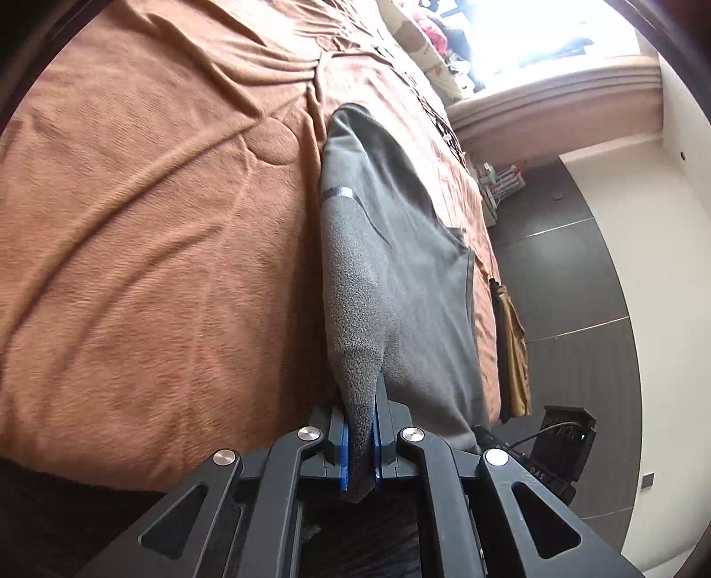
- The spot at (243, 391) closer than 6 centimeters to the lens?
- no
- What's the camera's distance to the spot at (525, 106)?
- 110.8 centimeters
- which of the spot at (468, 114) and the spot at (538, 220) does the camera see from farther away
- the spot at (538, 220)
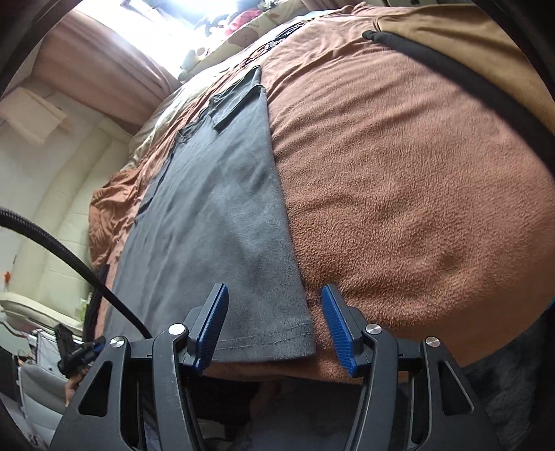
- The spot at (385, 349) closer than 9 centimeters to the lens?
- yes
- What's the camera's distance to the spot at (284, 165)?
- 19.5 centimeters
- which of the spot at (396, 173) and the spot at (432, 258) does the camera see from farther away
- the spot at (396, 173)
